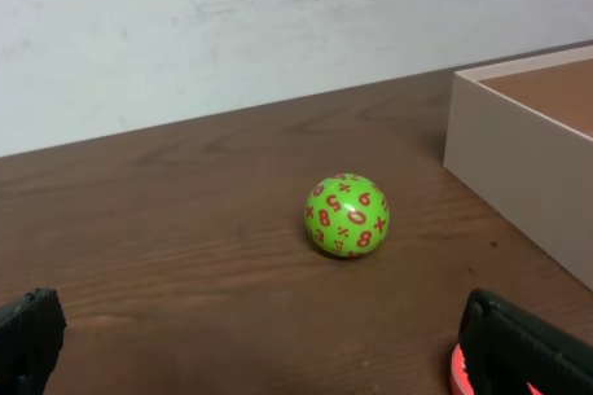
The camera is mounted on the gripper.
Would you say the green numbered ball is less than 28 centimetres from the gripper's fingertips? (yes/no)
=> yes
